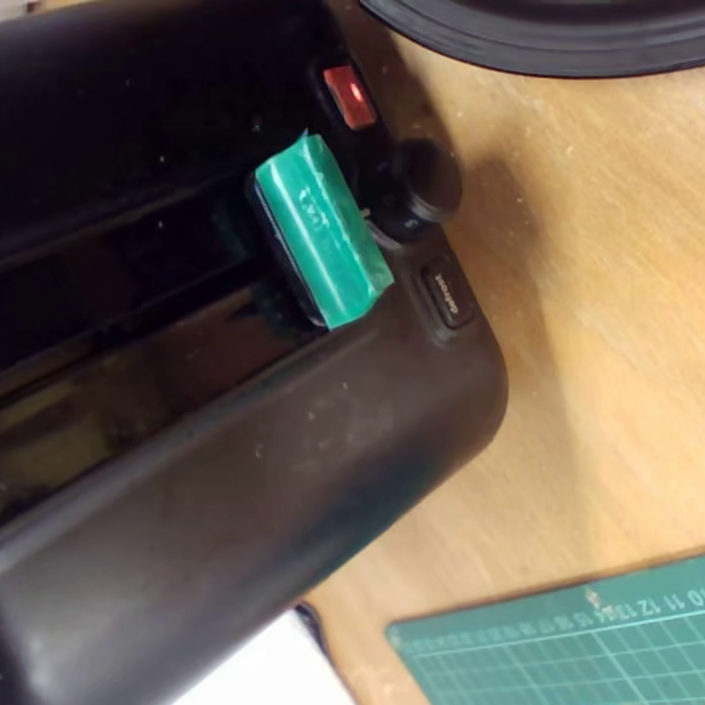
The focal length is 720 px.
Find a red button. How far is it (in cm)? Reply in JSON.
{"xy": [349, 96], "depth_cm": 28.2}
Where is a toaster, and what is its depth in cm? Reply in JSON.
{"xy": [80, 392], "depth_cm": 20.1}
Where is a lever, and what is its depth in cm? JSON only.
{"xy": [324, 231], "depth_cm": 23.5}
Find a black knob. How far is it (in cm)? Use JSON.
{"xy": [422, 185], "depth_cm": 26.7}
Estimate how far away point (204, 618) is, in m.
0.214
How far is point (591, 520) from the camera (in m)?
0.341
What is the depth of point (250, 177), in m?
0.245
